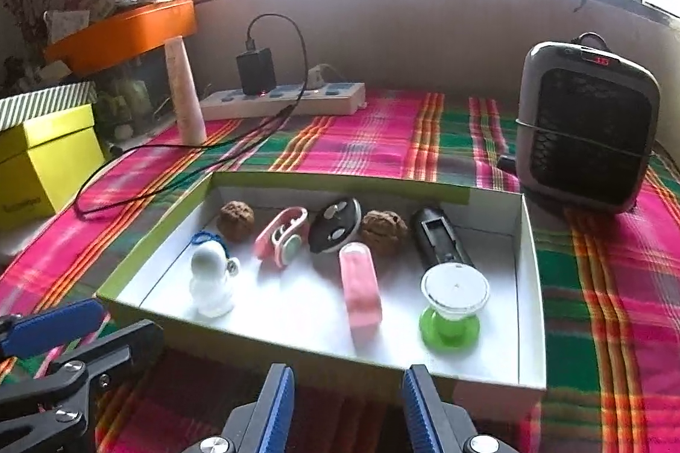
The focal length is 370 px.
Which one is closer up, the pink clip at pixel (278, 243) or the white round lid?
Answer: The white round lid.
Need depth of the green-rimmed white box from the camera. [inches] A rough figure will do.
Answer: ~8 inches.
